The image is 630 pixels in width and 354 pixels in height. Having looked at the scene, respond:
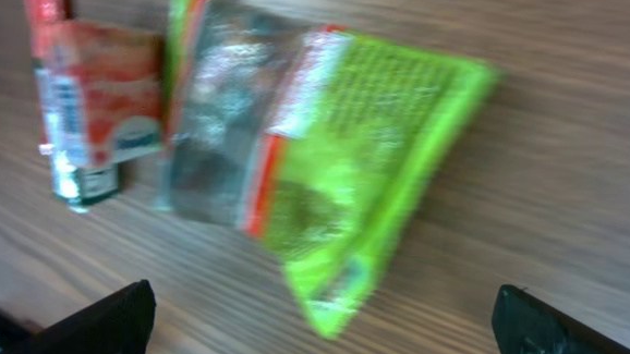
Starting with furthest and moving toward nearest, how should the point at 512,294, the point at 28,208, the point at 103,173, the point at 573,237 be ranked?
the point at 28,208 → the point at 103,173 → the point at 573,237 → the point at 512,294

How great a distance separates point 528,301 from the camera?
0.263ft

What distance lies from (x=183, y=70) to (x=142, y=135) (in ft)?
0.173

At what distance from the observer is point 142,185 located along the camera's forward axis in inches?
9.96

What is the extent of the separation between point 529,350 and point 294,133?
10.8cm

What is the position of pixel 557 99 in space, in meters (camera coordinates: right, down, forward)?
(0.101, -0.032, 0.143)

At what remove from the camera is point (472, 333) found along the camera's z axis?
188 millimetres

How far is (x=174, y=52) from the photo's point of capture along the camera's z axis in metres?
0.208

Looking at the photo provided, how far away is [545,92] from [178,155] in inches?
7.00

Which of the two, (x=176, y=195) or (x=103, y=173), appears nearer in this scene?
(x=176, y=195)

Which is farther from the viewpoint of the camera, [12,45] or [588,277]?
[12,45]

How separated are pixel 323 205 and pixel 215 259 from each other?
0.399ft

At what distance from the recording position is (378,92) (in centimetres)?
14.2

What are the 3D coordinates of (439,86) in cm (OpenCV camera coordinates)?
(4.9, -3.5, 13.5)

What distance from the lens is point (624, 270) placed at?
151 mm

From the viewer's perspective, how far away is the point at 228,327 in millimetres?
263

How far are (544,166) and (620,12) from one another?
0.063 metres

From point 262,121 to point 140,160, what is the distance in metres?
0.131

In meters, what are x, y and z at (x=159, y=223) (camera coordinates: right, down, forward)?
(-0.112, 0.034, 0.258)

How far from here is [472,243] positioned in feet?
0.570

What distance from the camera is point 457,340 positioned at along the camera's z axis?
0.192m

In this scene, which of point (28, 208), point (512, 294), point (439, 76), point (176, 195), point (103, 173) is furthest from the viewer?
point (28, 208)

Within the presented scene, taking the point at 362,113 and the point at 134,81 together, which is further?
the point at 134,81
